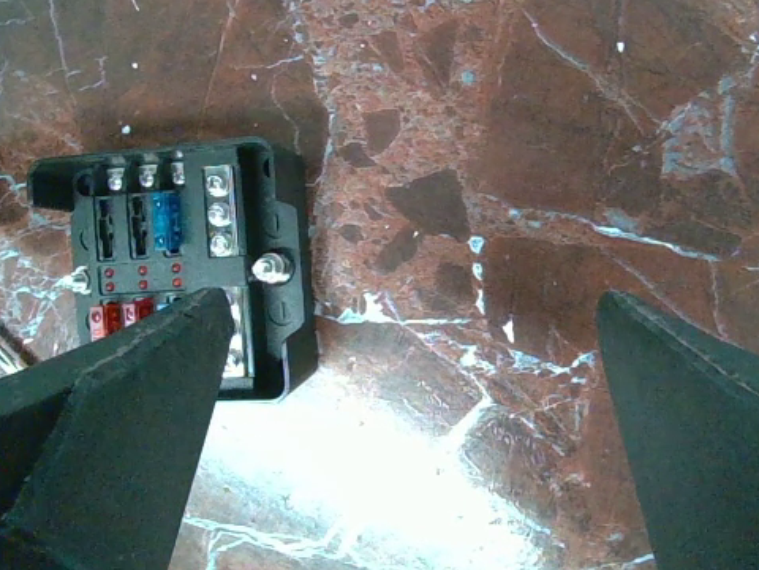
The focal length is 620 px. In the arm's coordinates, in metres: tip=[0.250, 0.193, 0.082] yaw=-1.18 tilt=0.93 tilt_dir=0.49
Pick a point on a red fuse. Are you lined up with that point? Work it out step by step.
Red fuse: pixel (98, 309)
Spot straight below the gripper: (429, 287)
Gap right in the image: about -0.108 m
Gap up in the image: about -0.007 m
Image right, in the arm's axes = (cos(yaw), sin(yaw)) = (cos(-1.18), sin(-1.18)) = (0.381, -0.925)
Image up, in the arm's axes = (-sin(yaw), cos(yaw)) = (0.925, 0.381)
Move = gap right * image right + gap up * image up = -0.108 * (0.381, -0.925) + (-0.007) * (0.925, 0.381) = (-0.048, 0.097) m
Goal = tip + move = (0.250, 0.193) + (-0.048, 0.097) = (0.202, 0.290) m
Distance to move = sqrt((-0.048)^2 + 0.097^2) = 0.108 m
Lined up (within 0.02 m)? 0.108 >= 0.02, so no
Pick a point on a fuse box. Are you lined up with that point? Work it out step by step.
Fuse box: pixel (179, 220)
Spot straight below the gripper: (429, 287)
Gap right in the image: about -0.081 m
Gap up in the image: about 0.023 m
Image right, in the arm's axes = (cos(yaw), sin(yaw)) = (cos(-1.18), sin(-1.18)) = (0.381, -0.925)
Image up, in the arm's axes = (-sin(yaw), cos(yaw)) = (0.925, 0.381)
Move = gap right * image right + gap up * image up = -0.081 * (0.381, -0.925) + 0.023 * (0.925, 0.381) = (-0.010, 0.084) m
Goal = tip + move = (0.250, 0.193) + (-0.010, 0.084) = (0.240, 0.277) m
Distance to move = sqrt((-0.010)^2 + 0.084^2) = 0.085 m
Lined up (within 0.02 m)? 0.085 >= 0.02, so no
